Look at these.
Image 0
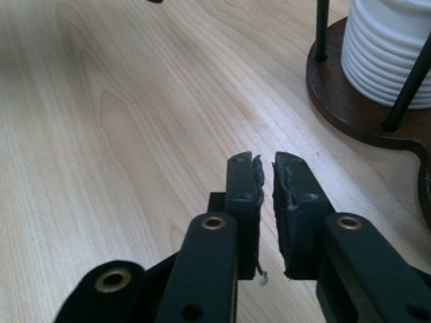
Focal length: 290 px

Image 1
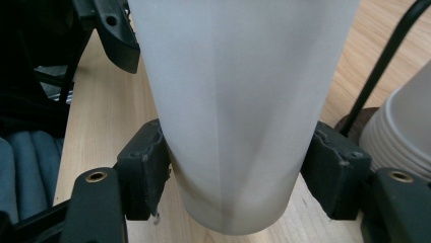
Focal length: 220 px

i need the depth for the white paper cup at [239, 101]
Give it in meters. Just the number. 0.054
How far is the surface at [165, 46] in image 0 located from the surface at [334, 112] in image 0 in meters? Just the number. 0.148
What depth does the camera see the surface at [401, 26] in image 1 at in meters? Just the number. 0.111
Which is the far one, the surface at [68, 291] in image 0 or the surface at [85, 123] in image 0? surface at [85, 123] in image 0
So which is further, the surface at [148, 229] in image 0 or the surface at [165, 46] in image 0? surface at [165, 46] in image 0
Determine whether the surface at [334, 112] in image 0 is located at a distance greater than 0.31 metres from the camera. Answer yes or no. no
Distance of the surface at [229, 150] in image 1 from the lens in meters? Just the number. 0.065
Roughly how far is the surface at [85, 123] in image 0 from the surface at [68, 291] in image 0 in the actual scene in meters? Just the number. 0.115
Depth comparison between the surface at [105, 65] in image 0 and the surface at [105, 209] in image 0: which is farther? surface at [105, 65] in image 0
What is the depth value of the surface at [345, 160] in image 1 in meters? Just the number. 0.069
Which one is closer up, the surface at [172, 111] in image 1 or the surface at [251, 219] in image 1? surface at [172, 111] in image 1
